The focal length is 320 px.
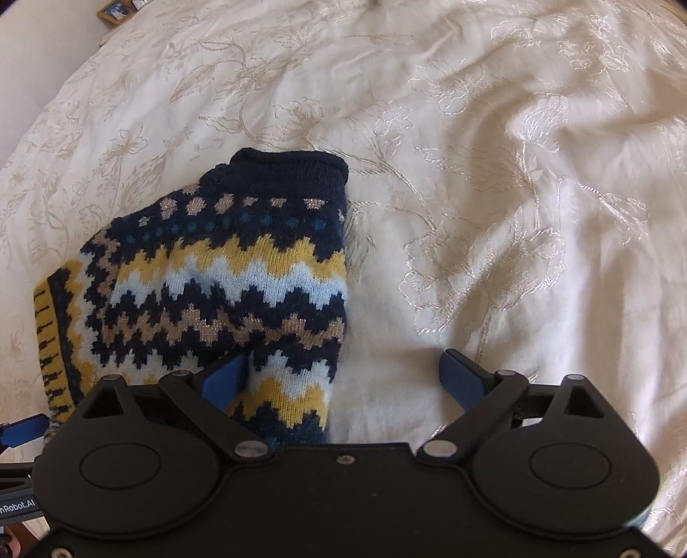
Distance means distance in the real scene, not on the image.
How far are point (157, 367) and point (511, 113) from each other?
10.06 inches

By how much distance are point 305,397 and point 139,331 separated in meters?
0.094

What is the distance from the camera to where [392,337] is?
14.0 cm

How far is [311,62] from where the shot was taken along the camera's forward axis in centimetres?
23.1

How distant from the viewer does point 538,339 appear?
0.126m

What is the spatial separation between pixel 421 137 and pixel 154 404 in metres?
0.193

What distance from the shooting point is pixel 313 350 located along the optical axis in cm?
12.1

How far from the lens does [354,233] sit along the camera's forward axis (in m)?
0.164

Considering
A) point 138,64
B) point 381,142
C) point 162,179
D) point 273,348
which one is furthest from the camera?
point 138,64

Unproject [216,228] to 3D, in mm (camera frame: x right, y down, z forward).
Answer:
(-62, -26, 142)

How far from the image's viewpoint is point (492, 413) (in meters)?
0.068

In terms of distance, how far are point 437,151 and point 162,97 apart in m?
0.291

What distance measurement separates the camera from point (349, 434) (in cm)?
13.0

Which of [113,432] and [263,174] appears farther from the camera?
[263,174]

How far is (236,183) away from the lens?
151mm

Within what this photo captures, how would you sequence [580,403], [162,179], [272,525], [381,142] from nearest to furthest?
[272,525]
[580,403]
[381,142]
[162,179]

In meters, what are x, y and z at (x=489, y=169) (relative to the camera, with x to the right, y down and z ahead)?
(0.081, -0.065, 0.163)

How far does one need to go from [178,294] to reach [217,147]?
138 millimetres

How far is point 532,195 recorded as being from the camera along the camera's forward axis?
0.150m

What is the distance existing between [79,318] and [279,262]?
145 mm

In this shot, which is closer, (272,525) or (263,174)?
(272,525)

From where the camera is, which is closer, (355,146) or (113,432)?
(113,432)

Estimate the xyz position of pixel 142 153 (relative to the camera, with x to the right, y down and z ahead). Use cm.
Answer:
(-19.2, -12.1, 23.9)
